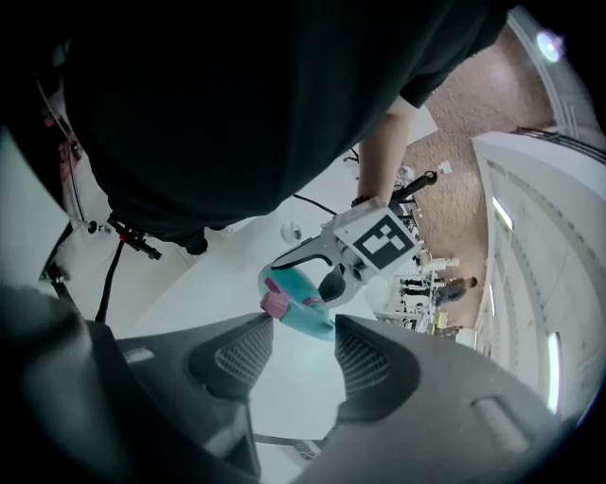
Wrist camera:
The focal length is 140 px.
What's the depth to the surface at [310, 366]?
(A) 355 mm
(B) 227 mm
A

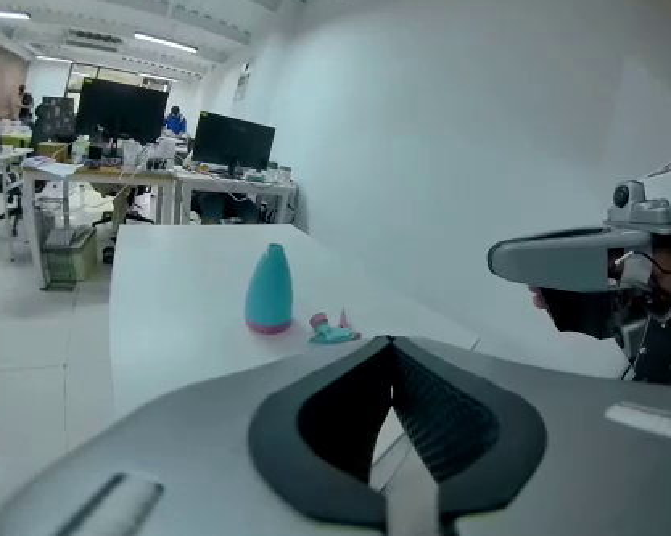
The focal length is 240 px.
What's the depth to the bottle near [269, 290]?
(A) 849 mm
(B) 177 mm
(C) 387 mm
C

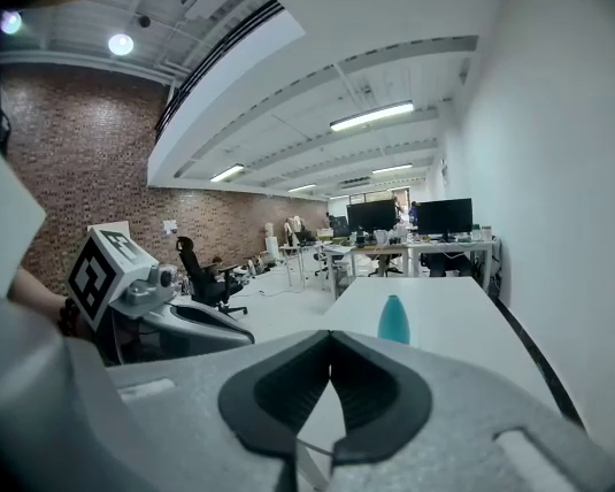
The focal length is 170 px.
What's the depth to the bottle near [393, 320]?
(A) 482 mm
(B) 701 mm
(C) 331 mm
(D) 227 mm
C

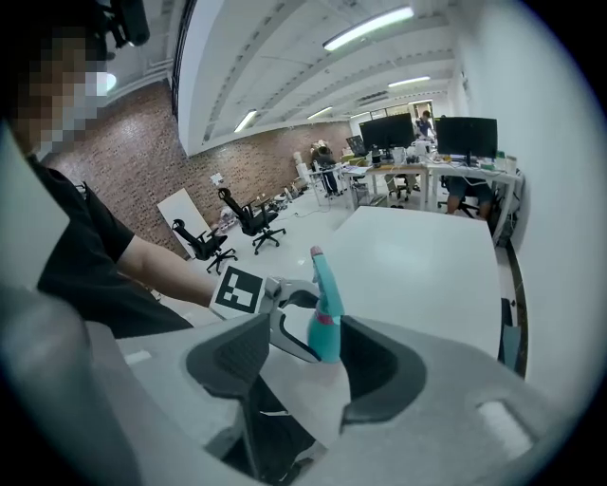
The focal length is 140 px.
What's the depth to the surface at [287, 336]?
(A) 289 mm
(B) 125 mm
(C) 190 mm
C

